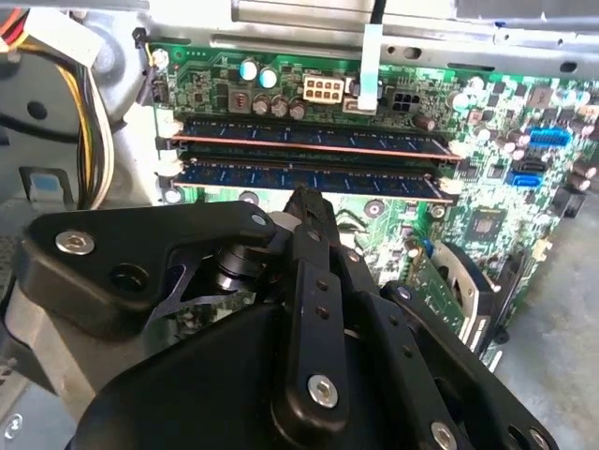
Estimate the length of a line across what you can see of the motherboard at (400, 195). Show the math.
True size: about 23.1 cm
Edge pixels: (177, 176), (577, 210)
Apparent size = sqrt((577 - 177)^2 + (210 - 176)^2) = 401 px
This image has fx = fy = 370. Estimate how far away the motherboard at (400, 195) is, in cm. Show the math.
Depth = focal length * true size / apparent size = 370 * 23.1 / 401 = 21.3 cm
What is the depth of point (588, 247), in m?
0.213
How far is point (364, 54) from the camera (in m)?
0.166
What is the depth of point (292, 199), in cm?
15.1
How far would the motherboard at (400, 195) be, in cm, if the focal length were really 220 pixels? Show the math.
Depth = focal length * true size / apparent size = 220 * 23.1 / 401 = 12.7 cm
